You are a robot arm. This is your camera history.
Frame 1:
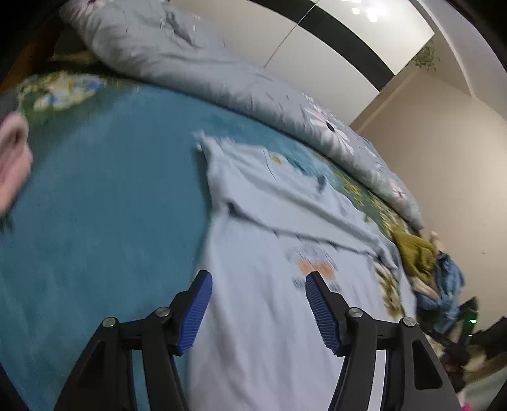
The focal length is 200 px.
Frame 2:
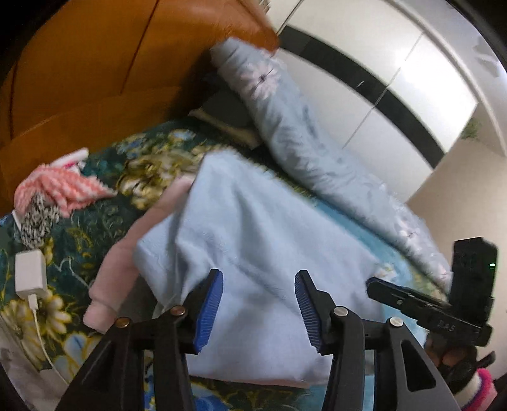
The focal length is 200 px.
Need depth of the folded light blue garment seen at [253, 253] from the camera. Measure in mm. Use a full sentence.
Seen from the camera, the folded light blue garment seen at [253, 253] lies at a depth of 143 millimeters.
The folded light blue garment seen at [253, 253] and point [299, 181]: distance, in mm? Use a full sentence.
The direct distance between the folded light blue garment seen at [253, 253] and point [299, 181] works out to 487 millimeters.
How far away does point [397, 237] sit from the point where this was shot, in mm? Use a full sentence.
The distance between the lens and point [397, 237] is 647 millimeters.
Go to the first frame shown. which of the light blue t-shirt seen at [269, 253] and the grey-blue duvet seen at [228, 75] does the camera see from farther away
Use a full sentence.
Between the light blue t-shirt seen at [269, 253] and the grey-blue duvet seen at [228, 75], the one lying at greater depth is the grey-blue duvet.
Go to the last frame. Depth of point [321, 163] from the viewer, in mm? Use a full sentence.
The estimated depth of point [321, 163] from the camera is 577 millimeters.
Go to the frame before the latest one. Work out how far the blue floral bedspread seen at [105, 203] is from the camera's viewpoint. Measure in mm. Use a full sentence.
The estimated depth of the blue floral bedspread seen at [105, 203] from the camera is 158 millimeters.
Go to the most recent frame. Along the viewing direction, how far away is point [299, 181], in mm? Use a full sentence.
Measured from the camera, point [299, 181] is 586 millimeters away.
